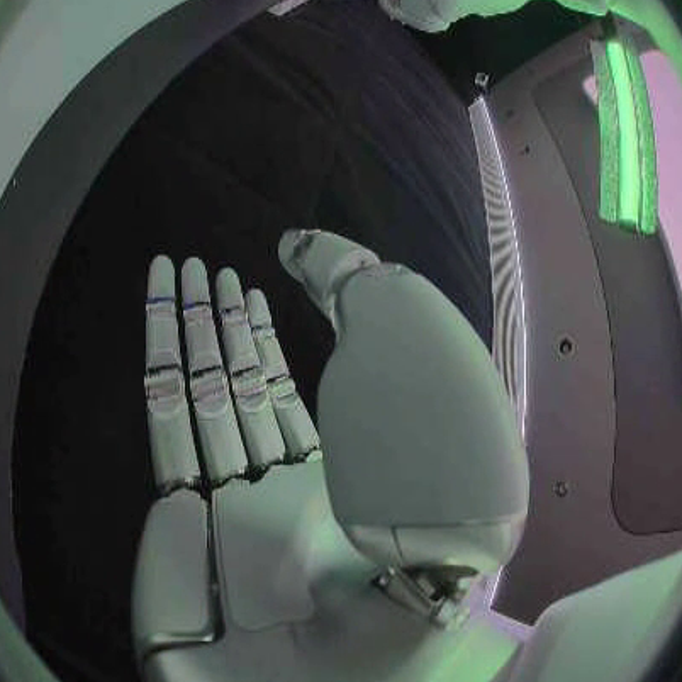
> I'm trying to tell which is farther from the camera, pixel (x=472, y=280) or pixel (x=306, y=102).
pixel (x=472, y=280)
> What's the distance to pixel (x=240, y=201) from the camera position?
584 millimetres
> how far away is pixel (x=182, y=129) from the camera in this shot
471 millimetres
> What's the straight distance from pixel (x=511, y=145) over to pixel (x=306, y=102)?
1961 millimetres
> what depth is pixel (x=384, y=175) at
913 millimetres
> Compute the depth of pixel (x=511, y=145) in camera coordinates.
1451 millimetres
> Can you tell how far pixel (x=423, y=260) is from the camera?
1017 millimetres
